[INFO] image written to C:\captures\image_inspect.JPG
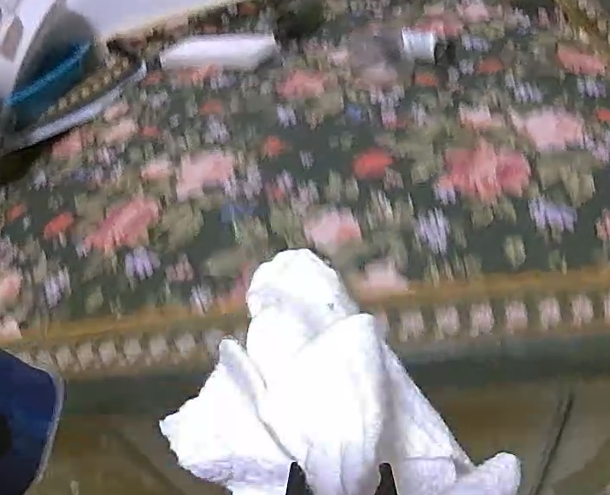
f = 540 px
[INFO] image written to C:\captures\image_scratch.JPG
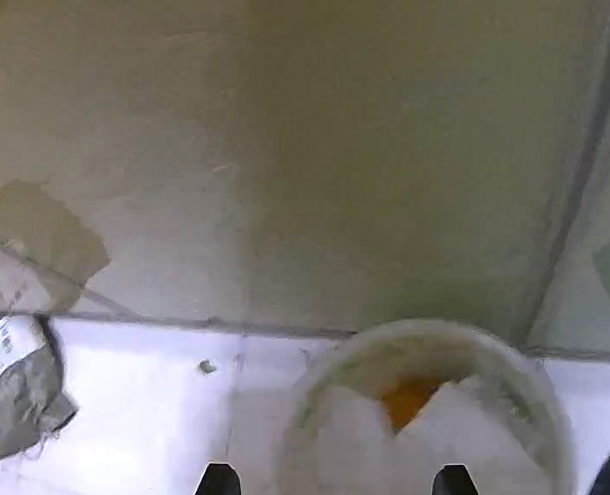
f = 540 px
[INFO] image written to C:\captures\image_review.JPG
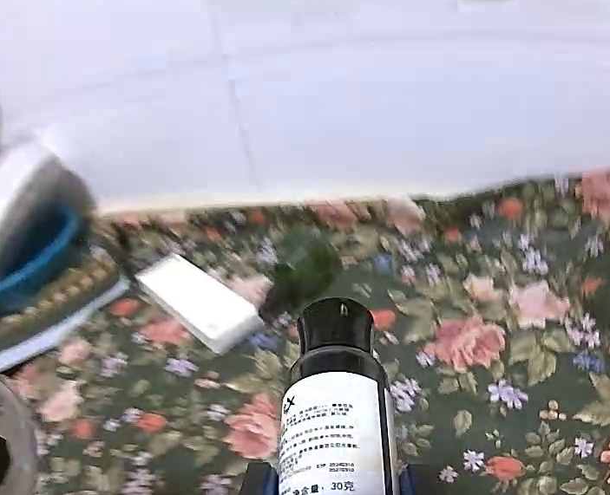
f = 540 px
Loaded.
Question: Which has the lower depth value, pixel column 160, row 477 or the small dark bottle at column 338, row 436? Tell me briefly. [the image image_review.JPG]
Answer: The small dark bottle at column 338, row 436.

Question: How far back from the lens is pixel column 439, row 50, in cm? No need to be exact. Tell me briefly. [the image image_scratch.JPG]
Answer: The depth is 10 centimetres.

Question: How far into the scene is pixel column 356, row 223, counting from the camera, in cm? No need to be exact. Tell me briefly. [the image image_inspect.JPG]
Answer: Its depth is about 32 centimetres.

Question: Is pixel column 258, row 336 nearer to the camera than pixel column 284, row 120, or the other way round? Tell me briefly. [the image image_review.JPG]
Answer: Pixel column 258, row 336.

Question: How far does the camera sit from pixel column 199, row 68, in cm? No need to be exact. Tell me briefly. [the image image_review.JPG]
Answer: Somewhere near 50 centimetres.

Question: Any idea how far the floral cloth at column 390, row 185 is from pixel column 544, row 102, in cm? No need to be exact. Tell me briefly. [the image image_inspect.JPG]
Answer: Close to 16 centimetres.

